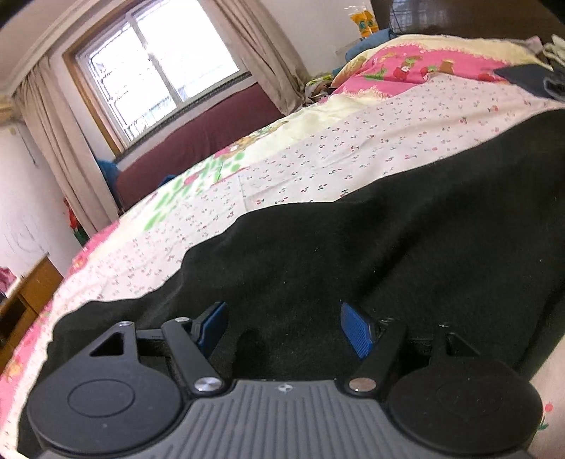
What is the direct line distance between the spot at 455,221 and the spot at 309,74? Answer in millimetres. ~2336mm.
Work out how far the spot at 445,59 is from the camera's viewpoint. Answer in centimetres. ~45.3cm.
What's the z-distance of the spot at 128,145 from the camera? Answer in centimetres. ~205.4cm.
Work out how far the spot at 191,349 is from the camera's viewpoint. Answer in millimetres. ~77mm.
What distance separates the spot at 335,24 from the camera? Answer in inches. ~66.1in.
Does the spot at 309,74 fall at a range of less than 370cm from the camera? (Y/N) Y.
